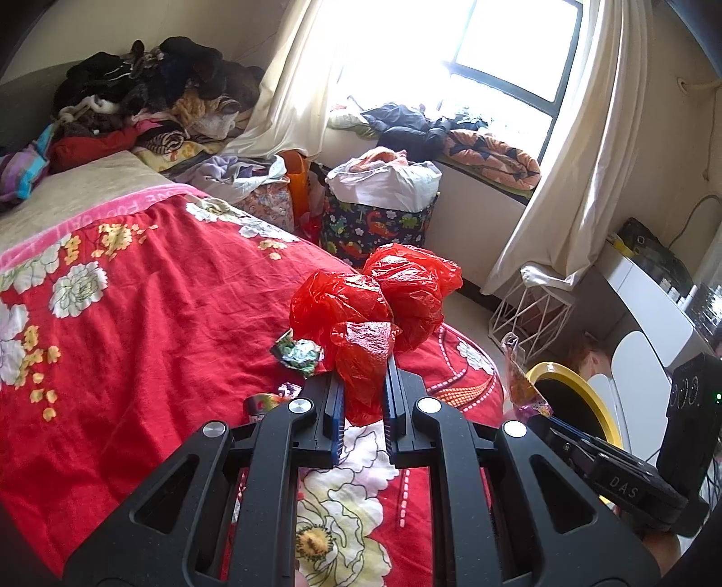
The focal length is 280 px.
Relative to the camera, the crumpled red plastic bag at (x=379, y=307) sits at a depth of one hundred fourteen millimetres.
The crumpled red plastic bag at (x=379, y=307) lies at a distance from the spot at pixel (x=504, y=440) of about seventy-one millimetres.
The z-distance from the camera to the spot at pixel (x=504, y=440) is fifty-nine millimetres.
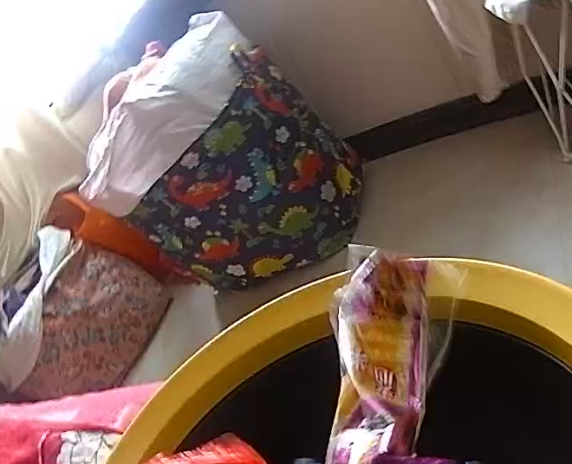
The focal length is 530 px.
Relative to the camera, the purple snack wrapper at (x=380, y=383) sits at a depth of one hundred twenty-six millimetres.
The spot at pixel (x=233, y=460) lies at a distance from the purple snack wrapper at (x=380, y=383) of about sixty-two millimetres.
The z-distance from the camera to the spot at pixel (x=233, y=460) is one hundred fifty-seven millimetres.
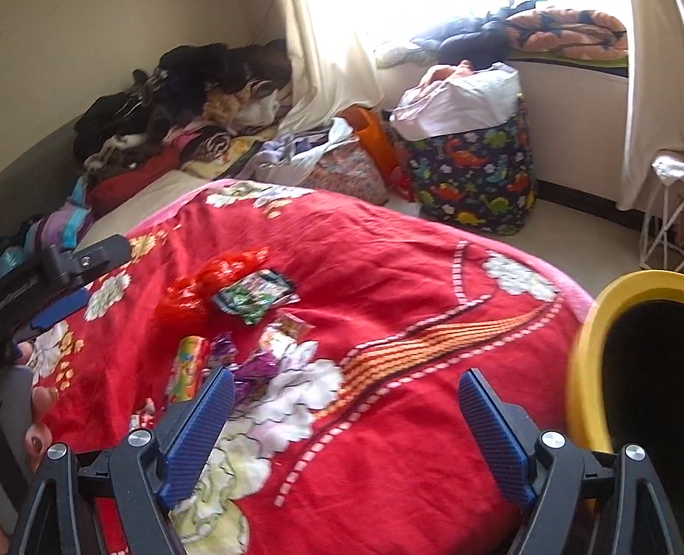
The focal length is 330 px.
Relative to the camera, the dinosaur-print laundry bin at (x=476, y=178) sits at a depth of one thousand sixteen millimetres.
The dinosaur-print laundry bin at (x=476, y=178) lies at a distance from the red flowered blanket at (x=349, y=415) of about one thousand twenty-nine millimetres.
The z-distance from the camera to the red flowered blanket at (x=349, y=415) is two hundred seven millimetres.
